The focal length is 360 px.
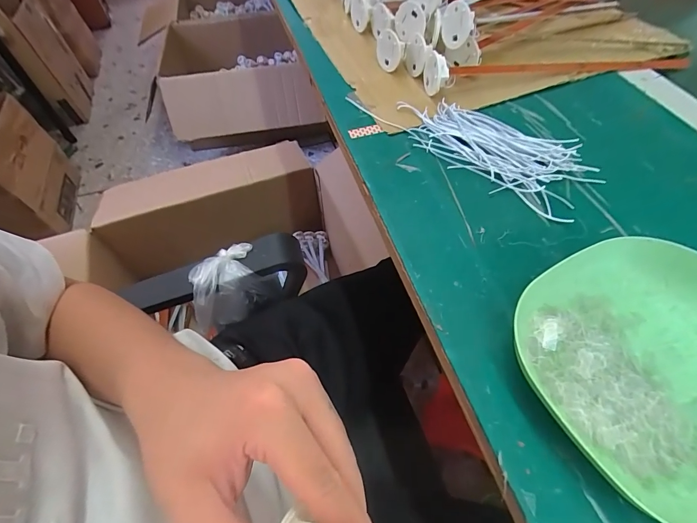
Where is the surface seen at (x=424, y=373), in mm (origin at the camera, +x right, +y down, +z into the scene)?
(203, 299, 969)

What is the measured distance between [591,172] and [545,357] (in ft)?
0.555

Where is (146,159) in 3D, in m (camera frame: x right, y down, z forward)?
(-0.892, -0.451, 1.599)

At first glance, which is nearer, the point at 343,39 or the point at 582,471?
the point at 582,471

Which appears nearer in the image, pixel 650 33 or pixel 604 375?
pixel 604 375

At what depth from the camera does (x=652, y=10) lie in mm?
567

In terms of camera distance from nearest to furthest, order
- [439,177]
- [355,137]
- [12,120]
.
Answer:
1. [439,177]
2. [355,137]
3. [12,120]

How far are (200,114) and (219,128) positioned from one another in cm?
8.4

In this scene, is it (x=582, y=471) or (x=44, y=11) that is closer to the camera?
(x=582, y=471)

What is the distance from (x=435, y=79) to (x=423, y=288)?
21.5 centimetres

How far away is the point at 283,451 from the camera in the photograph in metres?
0.152

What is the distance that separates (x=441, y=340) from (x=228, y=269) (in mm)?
307

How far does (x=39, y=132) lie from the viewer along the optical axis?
1.346 m

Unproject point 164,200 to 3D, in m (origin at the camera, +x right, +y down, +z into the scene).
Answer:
(-0.473, -0.157, 0.929)

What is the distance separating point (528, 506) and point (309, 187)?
92.6cm

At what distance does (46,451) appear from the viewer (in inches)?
7.91

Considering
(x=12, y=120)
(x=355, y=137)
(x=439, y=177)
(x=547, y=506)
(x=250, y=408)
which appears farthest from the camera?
(x=12, y=120)

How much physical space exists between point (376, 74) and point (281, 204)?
2.235 feet

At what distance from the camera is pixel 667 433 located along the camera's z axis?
0.187 m

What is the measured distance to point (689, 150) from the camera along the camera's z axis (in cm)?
31.1

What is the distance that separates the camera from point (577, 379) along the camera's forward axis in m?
0.204

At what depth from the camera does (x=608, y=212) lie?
27.8 centimetres

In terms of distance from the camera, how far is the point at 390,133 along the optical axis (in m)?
0.343
